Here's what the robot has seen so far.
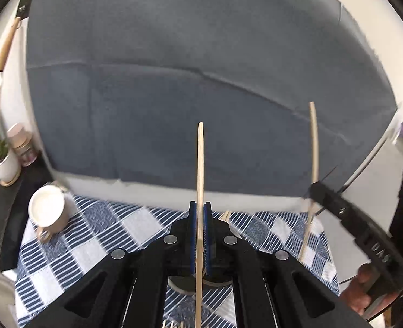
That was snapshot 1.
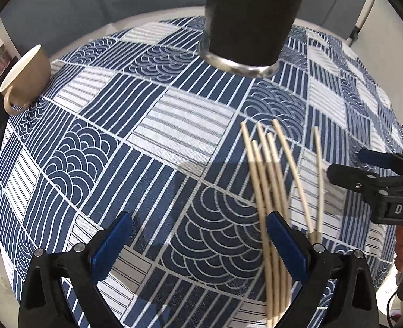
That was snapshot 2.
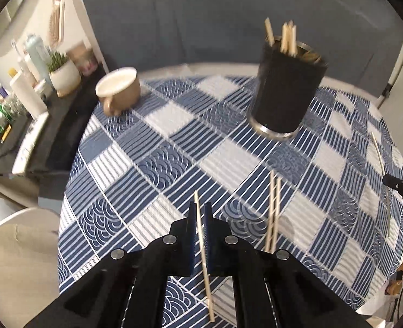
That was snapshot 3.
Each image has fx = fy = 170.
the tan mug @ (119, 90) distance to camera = 27.6 centimeters
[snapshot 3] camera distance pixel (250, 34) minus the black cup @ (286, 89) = 12.4 centimeters
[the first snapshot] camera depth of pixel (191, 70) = 24.0 centimeters
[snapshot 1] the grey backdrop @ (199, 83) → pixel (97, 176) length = 35.3 centimeters
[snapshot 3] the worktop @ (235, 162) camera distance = 26.7 centimeters
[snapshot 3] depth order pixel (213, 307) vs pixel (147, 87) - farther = Pixel (147, 87)
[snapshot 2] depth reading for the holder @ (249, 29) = 12.2 centimeters
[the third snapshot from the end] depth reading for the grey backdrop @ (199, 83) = 25.7 centimeters
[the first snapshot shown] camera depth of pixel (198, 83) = 25.8 centimeters
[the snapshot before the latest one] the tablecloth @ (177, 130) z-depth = 14.2 centimeters
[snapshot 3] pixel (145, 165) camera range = 26.8 centimeters
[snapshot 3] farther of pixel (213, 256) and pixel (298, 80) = Pixel (298, 80)
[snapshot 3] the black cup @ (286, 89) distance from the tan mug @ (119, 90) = 29.5 centimeters
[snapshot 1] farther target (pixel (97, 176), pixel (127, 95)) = Pixel (97, 176)
